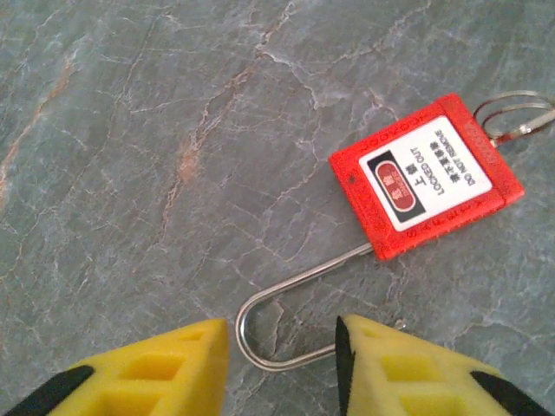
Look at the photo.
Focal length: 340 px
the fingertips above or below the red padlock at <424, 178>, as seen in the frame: below
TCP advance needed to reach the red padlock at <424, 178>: 1.2 inches
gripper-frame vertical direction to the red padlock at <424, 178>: up
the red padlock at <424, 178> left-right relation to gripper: right
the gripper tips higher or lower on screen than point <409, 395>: higher
